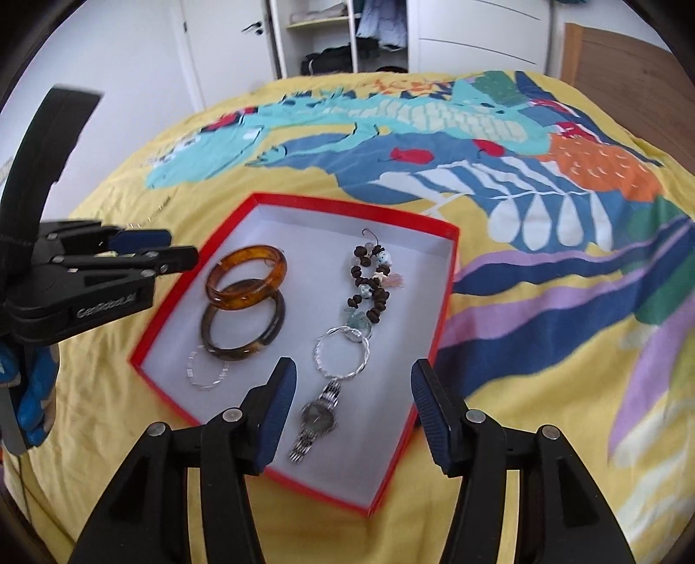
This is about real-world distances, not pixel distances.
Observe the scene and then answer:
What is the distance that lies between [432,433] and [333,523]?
0.334 ft

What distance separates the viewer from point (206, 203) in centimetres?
31.4

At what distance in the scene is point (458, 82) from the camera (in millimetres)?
623

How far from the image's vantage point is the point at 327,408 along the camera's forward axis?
0.154 meters

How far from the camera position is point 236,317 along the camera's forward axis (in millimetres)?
205

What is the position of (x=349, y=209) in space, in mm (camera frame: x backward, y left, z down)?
(-224, 3, -75)

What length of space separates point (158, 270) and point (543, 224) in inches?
13.47

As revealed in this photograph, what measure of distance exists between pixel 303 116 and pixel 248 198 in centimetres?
38.3

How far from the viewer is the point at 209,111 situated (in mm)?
797

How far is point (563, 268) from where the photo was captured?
18.9 cm

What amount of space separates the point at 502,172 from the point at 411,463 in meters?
0.356

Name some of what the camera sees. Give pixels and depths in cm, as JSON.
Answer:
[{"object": "watch", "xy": [317, 419], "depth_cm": 15.3}, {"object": "red box", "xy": [304, 202], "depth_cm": 23.5}]

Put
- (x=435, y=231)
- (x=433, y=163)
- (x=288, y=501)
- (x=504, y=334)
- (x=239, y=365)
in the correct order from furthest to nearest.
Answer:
(x=433, y=163), (x=435, y=231), (x=239, y=365), (x=504, y=334), (x=288, y=501)

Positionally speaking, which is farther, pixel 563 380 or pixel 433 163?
pixel 433 163

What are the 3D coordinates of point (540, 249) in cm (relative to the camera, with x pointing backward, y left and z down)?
(-21.0, -17.9, -4.5)

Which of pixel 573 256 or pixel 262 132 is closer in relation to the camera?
pixel 573 256

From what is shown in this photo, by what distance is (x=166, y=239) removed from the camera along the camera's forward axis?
0.565 feet

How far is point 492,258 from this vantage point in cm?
20.6
